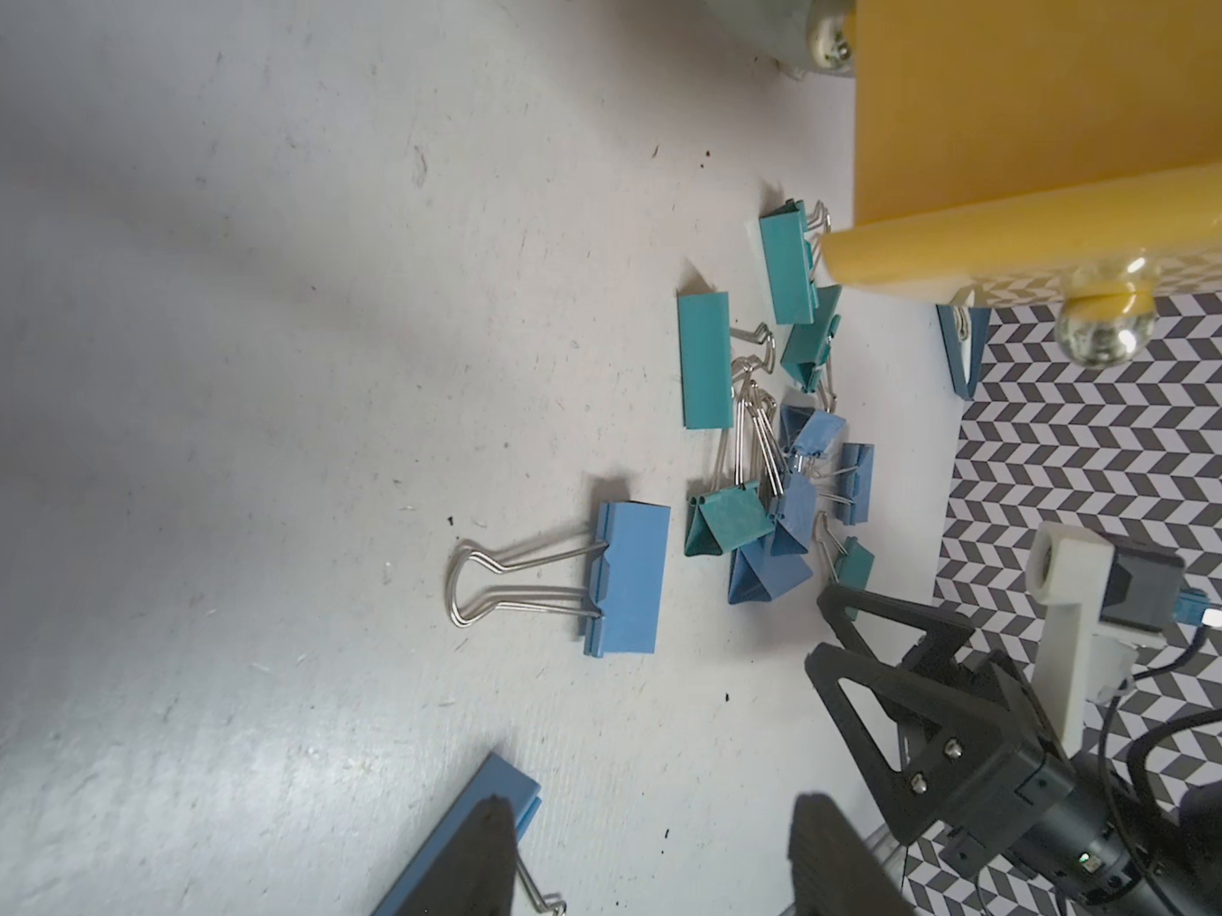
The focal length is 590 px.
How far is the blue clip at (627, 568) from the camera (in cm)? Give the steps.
Actual span ≈ 5.1 cm
Edges: (617, 652), (635, 503)
Apparent span = sqrt((635 - 617)^2 + (652 - 503)^2) = 150 px
Distance from the camera = focal length * actual span / apparent span = 590 * 5.1 / 150 = 20.1 cm
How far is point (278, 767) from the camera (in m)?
0.136
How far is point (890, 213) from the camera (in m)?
0.103
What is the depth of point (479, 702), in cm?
18.1
